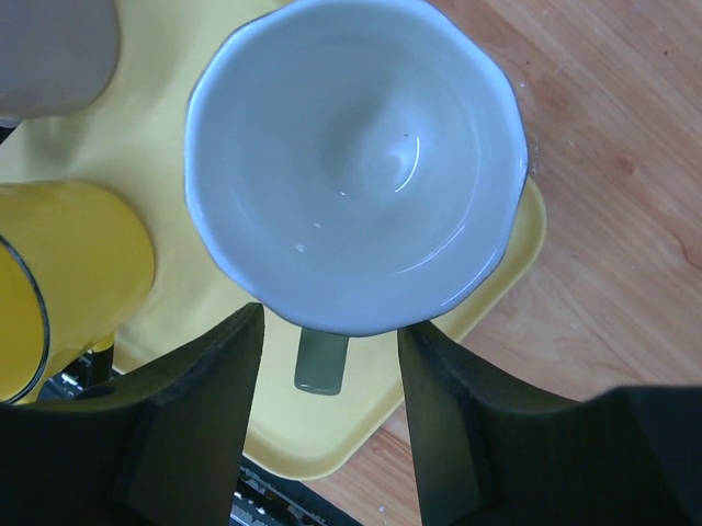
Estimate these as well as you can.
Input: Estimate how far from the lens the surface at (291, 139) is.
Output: around 4.7 in
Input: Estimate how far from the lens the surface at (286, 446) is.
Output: around 10.3 in
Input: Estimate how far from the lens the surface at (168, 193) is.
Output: around 8.9 in
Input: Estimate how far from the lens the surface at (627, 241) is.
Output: around 8.3 in
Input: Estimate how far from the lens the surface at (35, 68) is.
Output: around 6.5 in
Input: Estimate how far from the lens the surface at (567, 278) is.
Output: around 8.6 in
